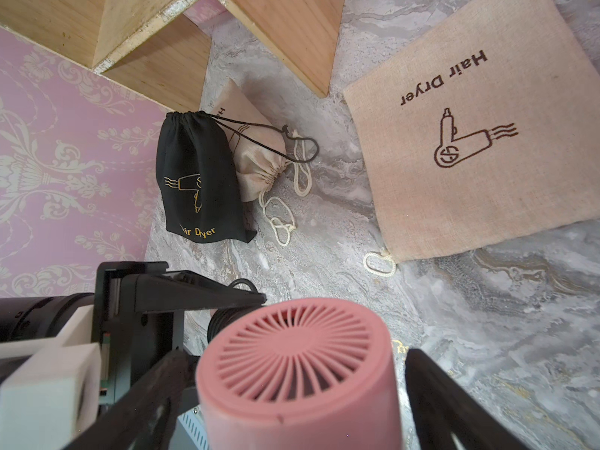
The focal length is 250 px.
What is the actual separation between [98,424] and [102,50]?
1.854 ft

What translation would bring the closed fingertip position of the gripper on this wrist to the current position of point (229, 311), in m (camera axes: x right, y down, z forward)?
(-0.048, 0.009, 0.085)

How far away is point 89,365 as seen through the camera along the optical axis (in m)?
0.098

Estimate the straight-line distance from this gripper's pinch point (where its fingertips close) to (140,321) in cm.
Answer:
11.6

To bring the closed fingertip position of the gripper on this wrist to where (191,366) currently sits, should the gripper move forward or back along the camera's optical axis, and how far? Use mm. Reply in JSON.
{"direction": "forward", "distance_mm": 89}

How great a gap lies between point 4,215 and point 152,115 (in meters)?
0.397

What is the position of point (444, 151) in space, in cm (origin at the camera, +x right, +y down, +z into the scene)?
(16.1, -7.7, 28.8)

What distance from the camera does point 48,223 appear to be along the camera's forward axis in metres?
0.580

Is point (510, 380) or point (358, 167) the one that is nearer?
point (510, 380)

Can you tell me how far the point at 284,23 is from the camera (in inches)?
11.87

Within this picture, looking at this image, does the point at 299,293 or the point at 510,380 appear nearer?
the point at 510,380

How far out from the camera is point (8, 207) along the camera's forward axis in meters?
0.524

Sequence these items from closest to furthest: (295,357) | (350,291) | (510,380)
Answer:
(295,357)
(510,380)
(350,291)

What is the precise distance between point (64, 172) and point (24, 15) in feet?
1.021

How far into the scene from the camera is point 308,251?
38.1 centimetres

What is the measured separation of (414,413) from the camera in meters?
0.091

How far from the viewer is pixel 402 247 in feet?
0.977

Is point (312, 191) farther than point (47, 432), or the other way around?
point (312, 191)

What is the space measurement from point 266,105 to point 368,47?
0.651 feet

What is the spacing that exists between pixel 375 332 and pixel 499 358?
248mm

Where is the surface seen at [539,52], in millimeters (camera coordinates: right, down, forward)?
(228, -154, 247)

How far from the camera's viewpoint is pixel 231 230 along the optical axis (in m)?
0.425

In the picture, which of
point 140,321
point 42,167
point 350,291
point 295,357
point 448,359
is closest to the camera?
point 295,357

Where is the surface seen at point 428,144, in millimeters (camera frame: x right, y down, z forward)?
(149, -87, 298)

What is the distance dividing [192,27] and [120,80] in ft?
0.727

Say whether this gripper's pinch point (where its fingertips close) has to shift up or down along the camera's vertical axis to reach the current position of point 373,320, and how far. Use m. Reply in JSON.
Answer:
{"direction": "up", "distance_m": 0.021}

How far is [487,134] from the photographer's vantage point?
0.872 ft
